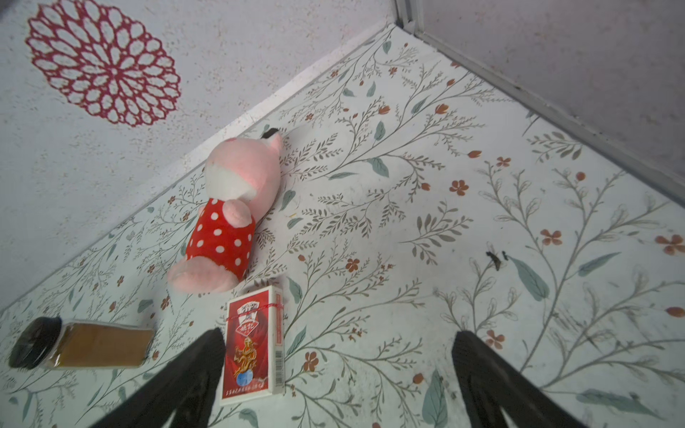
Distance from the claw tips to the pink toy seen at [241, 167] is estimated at 220 mm.
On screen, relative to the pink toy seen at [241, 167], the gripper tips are lower.
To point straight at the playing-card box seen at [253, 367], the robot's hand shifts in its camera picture down.
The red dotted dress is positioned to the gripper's left.
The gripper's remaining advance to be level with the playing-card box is 72 mm.
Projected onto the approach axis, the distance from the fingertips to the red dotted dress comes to 151 mm.
